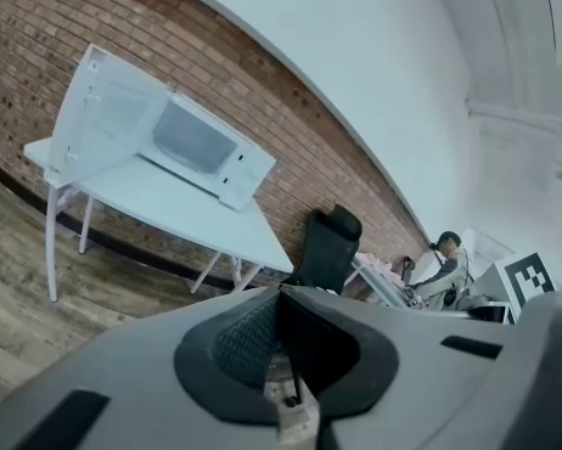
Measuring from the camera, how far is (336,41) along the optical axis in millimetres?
607

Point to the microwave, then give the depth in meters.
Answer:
(196, 144), 0.547 meters

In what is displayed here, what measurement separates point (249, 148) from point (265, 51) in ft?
1.90

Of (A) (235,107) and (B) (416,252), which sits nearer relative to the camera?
(A) (235,107)

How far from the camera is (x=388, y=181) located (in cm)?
132.6

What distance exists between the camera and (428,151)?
123.1 cm

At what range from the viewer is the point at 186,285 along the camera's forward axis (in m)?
1.12

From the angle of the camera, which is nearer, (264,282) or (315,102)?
(315,102)

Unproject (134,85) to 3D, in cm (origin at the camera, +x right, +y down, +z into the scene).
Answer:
(-29.5, -26.7, 23.6)

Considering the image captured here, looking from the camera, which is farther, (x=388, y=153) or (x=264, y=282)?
(x=264, y=282)

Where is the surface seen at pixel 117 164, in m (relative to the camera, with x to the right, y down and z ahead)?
(-0.442, -0.146, 0.373)

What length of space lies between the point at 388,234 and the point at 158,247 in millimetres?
2060

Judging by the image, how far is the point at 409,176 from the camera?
1289 mm

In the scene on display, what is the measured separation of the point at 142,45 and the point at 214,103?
45.5 centimetres

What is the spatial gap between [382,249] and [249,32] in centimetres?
221.4

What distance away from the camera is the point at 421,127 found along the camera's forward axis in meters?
1.07

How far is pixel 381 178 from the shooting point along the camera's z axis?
4.497 ft

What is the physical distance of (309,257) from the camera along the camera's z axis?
1.15 m
